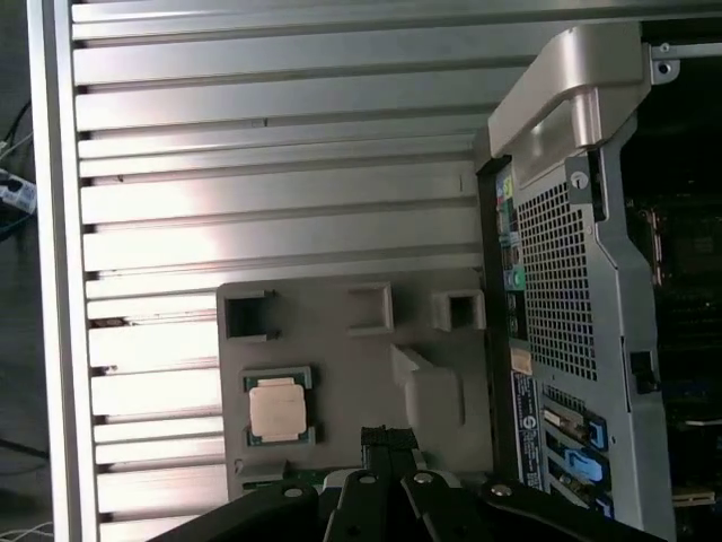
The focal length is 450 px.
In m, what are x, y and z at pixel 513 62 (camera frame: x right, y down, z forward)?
(0.133, -0.185, 0.383)

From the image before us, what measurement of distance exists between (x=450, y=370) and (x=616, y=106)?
154mm

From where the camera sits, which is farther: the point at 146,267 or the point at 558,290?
the point at 146,267

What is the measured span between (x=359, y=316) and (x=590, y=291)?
7.21 inches

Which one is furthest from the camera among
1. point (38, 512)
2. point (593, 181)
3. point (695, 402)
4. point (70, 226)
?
point (38, 512)

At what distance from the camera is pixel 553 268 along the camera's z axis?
0.898 feet

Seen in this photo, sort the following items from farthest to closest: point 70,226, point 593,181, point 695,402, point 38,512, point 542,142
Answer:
1. point 38,512
2. point 70,226
3. point 695,402
4. point 542,142
5. point 593,181

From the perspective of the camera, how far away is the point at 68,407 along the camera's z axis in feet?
1.20

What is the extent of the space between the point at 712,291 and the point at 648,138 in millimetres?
136

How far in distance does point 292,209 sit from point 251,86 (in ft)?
0.37

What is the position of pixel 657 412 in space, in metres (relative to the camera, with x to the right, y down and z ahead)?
(0.138, 0.063, 0.206)

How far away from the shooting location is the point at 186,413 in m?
0.37

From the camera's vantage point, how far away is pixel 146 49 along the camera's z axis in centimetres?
37.7

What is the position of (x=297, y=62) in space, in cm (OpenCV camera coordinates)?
(-5.4, -18.3, 37.9)

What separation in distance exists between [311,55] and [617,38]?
0.25 meters

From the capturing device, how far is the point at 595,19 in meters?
0.39

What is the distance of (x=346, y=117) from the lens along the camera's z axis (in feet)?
1.24

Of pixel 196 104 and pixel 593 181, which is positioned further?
pixel 196 104

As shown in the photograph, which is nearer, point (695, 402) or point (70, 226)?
point (695, 402)

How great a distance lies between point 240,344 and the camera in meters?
0.36

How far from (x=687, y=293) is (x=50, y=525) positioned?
1.48 meters

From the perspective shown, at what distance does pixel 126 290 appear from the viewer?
0.37m

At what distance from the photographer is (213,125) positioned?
376mm
